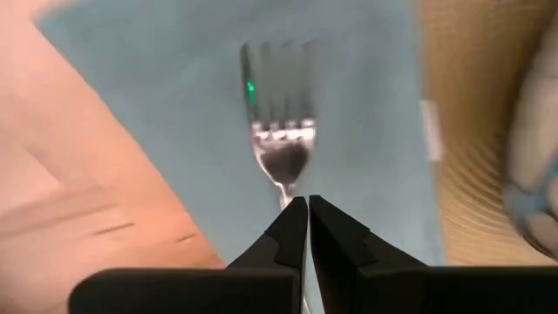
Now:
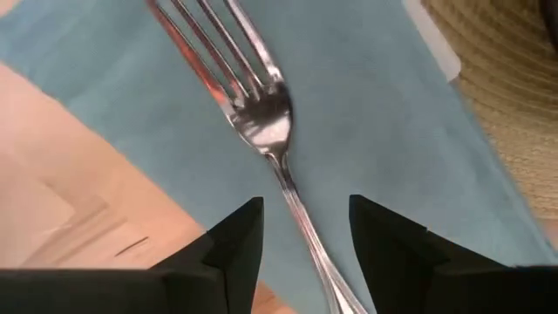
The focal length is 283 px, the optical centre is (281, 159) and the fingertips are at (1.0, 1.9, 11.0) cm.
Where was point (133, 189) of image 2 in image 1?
[136, 179]
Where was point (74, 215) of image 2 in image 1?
[58, 188]
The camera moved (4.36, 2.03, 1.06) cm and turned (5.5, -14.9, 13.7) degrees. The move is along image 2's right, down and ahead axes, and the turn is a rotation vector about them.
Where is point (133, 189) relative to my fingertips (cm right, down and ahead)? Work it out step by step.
In image 1: (136, 179)
Lens distortion: small
Without the rotation = (136, 179) rotated by (-5.5, 14.9, -13.7) degrees = (229, 227)
Shift in x = 229 - 133 = 96 px
Pixels from centre = 229 - 281 = -52 px
Depth = (focal length × move right - pixels from centre × move ahead) / shift = (283 × 4.36 - (-52) × 1.06) / 96 = (1233.88 - (-55.12)) / 96 = 1289 / 96 = 13.4 cm
Right of the camera = (x - centre x) × depth / focal length = (133 - 281) × 13.4 / 283 = -7.0 cm
Down from the camera = (y - centre y) × depth / focal length = (189 - 159) × 13.4 / 283 = 1.4 cm
Offset = (right, down, depth) - fingertips = (-7.0, 1.4, 13.4) - (1.0, 1.9, 11.0) = (-8.0, -0.5, 2.4) cm
Would the fingertips close on that exact spot? no
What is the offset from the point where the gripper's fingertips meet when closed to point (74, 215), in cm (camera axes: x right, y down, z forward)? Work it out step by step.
In image 1: (58, 188)
Lens distortion: small
Without the rotation = (58, 188) rotated by (-5.5, 14.9, -13.7) degrees = (169, 247)
Shift in x = 169 - 74 = 95 px
Pixels from centre = 169 - 281 = -112 px
Depth = (focal length × move right - pixels from centre × move ahead) / shift = (283 × 4.36 - (-112) × 1.06) / 95 = (1233.88 - (-118.72)) / 95 = 1352.6 / 95 = 14.2 cm
Right of the camera = (x - centre x) × depth / focal length = (74 - 281) × 14.2 / 283 = -10.4 cm
Down from the camera = (y - centre y) × depth / focal length = (215 - 159) × 14.2 / 283 = 2.8 cm
Offset = (right, down, depth) - fingertips = (-10.4, 2.8, 14.2) - (1.0, 1.9, 11.0) = (-11.4, 0.9, 3.2) cm
Would the fingertips close on that exact spot? no
